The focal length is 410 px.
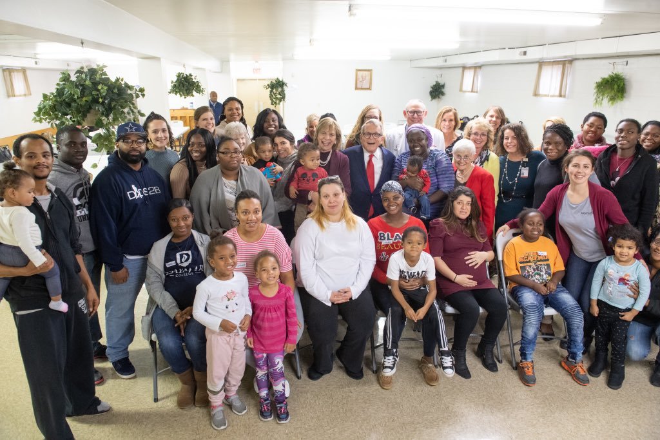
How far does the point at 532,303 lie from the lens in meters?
3.05

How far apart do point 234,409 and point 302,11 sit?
4353 mm

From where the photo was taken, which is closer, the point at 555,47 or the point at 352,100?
the point at 555,47

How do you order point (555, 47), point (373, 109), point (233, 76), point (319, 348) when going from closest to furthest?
point (319, 348)
point (373, 109)
point (555, 47)
point (233, 76)

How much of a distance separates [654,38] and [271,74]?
13.1 meters

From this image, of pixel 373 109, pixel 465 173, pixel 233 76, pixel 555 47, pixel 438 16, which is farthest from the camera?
pixel 233 76

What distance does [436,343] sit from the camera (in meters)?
3.01

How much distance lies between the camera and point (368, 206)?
143 inches

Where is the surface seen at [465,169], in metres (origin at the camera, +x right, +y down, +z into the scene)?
(1.15, -0.42, 3.43)

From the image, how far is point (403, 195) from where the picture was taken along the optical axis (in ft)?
9.99

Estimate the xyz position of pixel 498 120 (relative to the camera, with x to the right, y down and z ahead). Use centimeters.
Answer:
(200, -118, 481)

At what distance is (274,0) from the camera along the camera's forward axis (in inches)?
164

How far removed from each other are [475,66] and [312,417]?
13.4m

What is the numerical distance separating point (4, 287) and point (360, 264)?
2.07 meters

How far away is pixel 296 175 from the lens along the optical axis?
339 cm

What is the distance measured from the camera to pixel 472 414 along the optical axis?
2645mm

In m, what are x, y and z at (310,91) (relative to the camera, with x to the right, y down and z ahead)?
(-0.74, -5.02, 15.90)

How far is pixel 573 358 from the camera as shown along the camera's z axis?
3070 millimetres

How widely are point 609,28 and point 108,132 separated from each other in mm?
6681

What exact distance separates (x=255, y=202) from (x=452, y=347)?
6.10 feet

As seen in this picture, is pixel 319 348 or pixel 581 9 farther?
pixel 581 9

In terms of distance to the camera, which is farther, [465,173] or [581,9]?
[581,9]

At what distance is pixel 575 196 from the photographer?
3.13 metres
